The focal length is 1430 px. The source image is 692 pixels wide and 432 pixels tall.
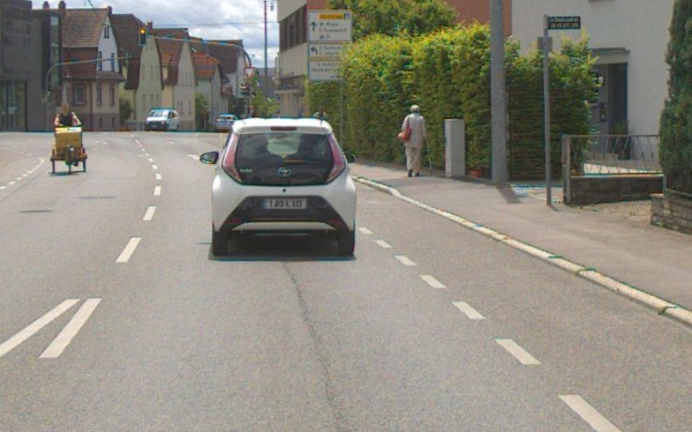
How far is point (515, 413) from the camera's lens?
295 inches

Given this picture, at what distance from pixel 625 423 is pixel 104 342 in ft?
13.2

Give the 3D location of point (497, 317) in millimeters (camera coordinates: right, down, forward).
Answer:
(1157, 736, 10973)

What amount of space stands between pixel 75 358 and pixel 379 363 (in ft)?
6.38

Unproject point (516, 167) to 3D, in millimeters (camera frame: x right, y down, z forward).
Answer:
(3494, -935, 29109)

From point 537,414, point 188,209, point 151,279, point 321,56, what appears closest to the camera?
point 537,414

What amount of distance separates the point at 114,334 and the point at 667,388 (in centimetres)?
405

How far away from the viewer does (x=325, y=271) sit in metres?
14.1

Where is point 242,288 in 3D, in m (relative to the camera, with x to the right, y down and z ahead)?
(-0.92, 0.61, 12.69)

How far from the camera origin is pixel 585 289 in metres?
12.9

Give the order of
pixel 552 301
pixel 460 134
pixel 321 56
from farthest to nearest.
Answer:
pixel 321 56 > pixel 460 134 > pixel 552 301

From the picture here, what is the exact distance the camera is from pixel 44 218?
71.7 feet

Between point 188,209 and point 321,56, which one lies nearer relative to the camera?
point 188,209

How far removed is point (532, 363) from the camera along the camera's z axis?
891 cm

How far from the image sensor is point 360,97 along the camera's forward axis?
139 feet

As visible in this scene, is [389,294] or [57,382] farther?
[389,294]

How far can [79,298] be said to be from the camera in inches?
478

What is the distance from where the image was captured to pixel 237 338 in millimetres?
9965

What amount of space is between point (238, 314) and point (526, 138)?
1851cm

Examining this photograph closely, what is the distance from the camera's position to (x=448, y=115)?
3247 centimetres

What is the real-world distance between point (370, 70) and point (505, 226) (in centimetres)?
2019

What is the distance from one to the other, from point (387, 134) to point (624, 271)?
26.2m

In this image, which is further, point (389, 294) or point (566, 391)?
point (389, 294)
